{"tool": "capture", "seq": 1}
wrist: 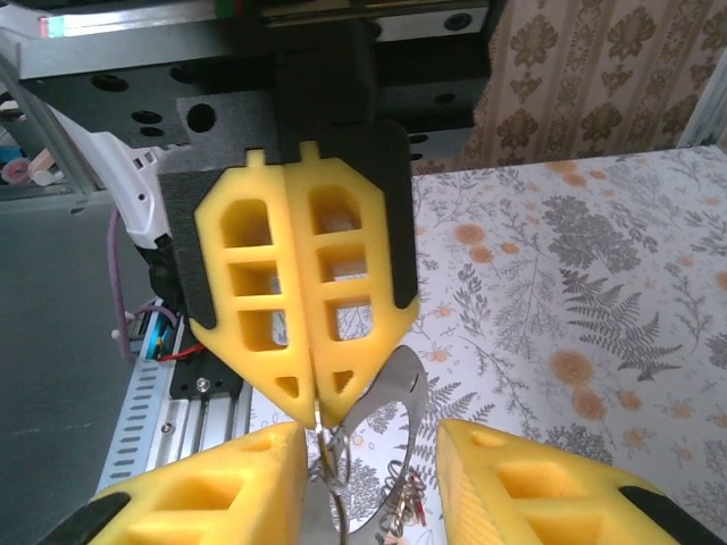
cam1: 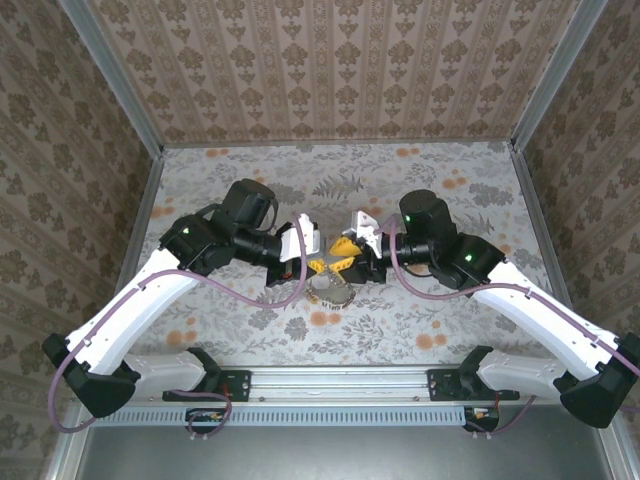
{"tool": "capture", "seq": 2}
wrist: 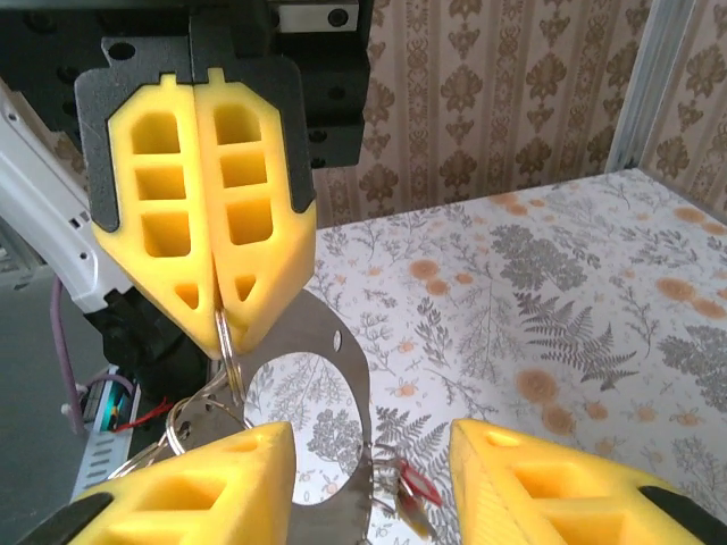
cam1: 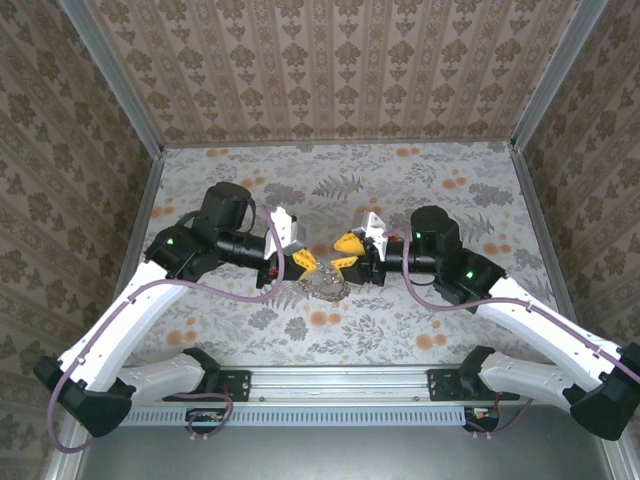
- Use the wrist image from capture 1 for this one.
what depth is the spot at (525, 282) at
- 523 mm
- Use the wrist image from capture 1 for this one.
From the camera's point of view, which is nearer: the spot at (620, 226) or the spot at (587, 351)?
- the spot at (587, 351)
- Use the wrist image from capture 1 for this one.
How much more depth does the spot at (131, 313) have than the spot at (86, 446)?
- 99 mm
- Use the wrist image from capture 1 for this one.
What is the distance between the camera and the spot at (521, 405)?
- 417 mm
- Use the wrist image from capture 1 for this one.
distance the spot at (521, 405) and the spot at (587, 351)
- 99 mm
